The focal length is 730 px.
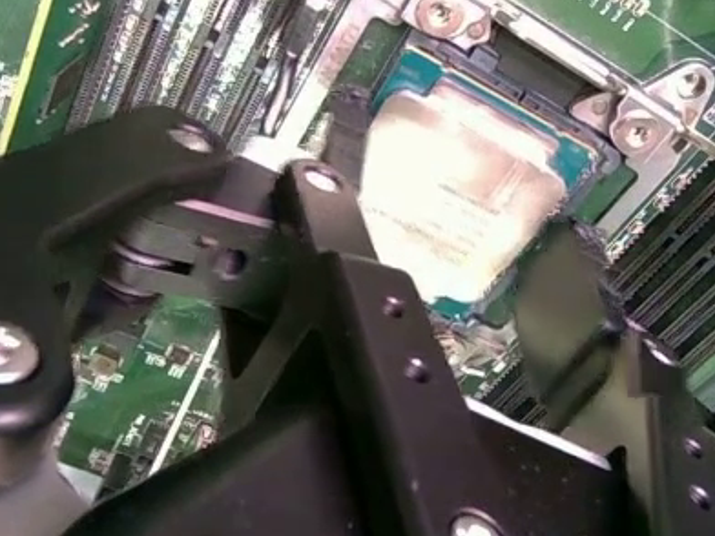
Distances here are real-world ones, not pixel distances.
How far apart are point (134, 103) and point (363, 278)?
0.083 m

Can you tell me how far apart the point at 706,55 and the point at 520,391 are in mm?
96

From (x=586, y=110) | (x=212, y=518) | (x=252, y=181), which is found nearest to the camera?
(x=212, y=518)

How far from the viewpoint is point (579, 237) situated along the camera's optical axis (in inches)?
5.49

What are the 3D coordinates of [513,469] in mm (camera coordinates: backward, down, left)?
(-83, 23, -18)

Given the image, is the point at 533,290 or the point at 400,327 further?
the point at 533,290

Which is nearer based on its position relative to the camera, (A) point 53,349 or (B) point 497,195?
(A) point 53,349

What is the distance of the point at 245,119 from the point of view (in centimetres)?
15.0

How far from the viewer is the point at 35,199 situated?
8.2cm

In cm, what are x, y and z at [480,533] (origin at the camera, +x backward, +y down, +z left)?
(-6.4, 2.3, -1.1)

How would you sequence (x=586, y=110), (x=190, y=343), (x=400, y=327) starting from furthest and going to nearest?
(x=190, y=343) → (x=586, y=110) → (x=400, y=327)

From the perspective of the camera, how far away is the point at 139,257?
0.337 feet

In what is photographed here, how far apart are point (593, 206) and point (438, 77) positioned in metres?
0.048

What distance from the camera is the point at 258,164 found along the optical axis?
0.119m

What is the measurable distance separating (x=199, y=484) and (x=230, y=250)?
4.6cm

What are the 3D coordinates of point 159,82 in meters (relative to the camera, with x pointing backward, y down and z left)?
(-0.145, -0.037, 0.039)

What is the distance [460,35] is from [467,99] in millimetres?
12

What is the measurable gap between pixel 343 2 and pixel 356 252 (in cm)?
6.0

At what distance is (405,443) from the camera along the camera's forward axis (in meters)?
0.069

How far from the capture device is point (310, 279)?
93 millimetres

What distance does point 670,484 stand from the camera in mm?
84

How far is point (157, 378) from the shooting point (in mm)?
201

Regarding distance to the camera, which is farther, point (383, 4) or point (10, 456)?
point (383, 4)
